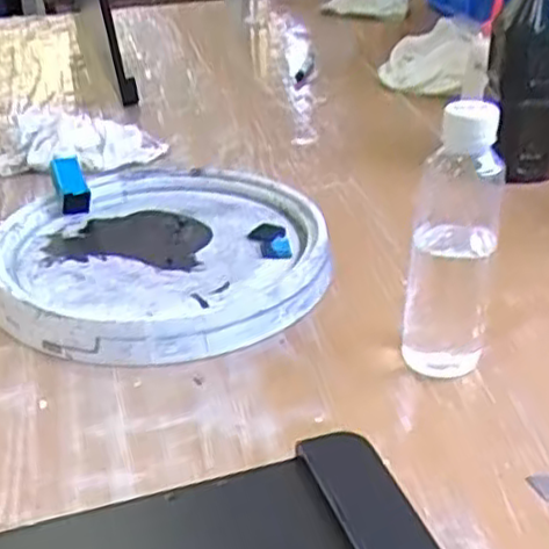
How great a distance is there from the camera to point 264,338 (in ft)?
2.05

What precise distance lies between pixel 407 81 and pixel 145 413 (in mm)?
795

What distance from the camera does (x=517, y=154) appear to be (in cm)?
84.3

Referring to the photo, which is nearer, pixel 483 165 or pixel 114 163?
pixel 483 165

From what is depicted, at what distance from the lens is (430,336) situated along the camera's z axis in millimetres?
580

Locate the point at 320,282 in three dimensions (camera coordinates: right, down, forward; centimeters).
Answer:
(3.8, 0.7, 66.6)

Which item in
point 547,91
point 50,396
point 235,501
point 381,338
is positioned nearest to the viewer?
point 235,501

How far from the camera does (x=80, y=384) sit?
581mm

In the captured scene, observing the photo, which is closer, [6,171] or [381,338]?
[381,338]

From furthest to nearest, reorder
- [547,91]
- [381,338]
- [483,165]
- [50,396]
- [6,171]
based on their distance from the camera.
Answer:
[6,171]
[547,91]
[381,338]
[50,396]
[483,165]

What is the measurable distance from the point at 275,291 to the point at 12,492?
250mm

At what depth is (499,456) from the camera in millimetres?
508

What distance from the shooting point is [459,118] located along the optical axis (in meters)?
0.51

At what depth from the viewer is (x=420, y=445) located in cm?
52.2

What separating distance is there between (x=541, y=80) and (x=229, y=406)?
481 millimetres

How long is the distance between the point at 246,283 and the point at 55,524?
268 millimetres

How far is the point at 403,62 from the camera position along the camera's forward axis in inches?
47.37

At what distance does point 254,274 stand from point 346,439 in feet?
0.70

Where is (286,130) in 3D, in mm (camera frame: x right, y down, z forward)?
(14, -179, 1022)

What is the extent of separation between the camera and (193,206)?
2.628ft

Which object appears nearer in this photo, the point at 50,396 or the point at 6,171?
the point at 50,396

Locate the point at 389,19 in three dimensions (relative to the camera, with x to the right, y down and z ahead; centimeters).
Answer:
(22.1, -49.2, 160.6)

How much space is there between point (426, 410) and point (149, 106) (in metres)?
0.72
